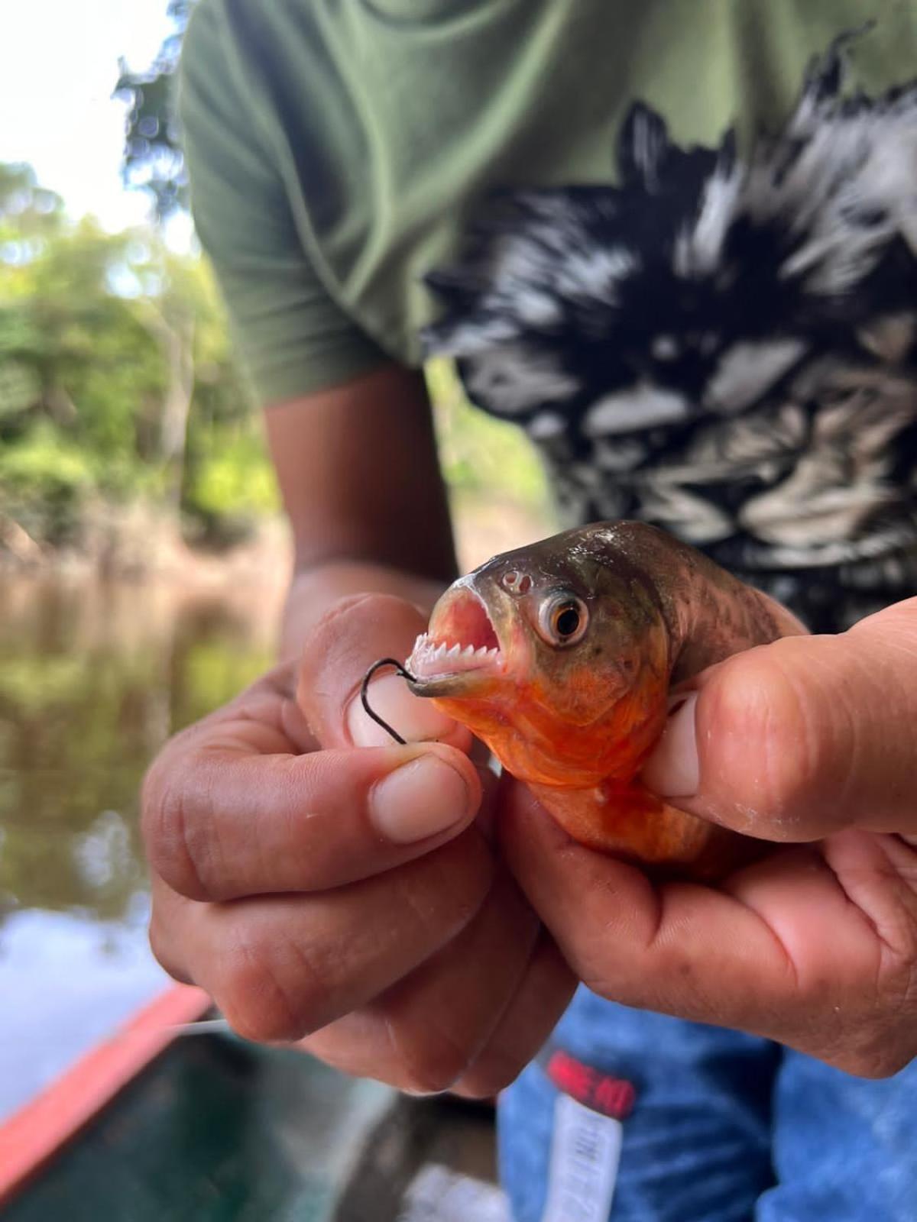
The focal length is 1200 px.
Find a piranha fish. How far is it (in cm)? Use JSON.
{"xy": [593, 676], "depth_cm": 17.0}
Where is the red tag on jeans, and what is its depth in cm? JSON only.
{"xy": [591, 1085], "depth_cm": 29.9}
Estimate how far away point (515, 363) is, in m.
0.299
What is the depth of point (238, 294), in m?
0.339
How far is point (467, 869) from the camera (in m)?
0.186
